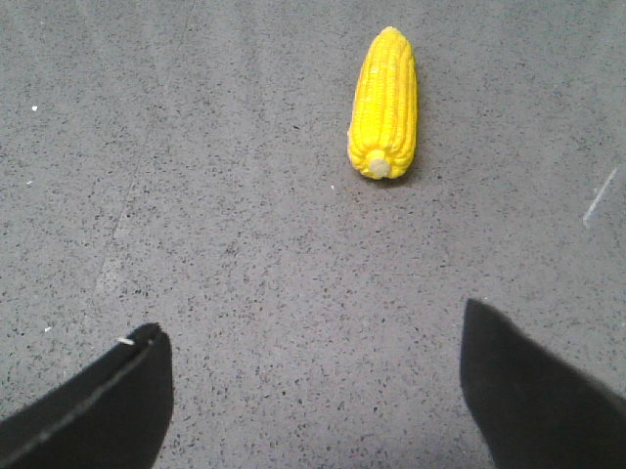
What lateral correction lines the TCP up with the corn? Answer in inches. Right by 1.9 inches
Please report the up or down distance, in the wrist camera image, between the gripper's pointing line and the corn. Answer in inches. Up by 0.6 inches
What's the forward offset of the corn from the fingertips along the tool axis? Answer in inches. Approximately 9.7 inches
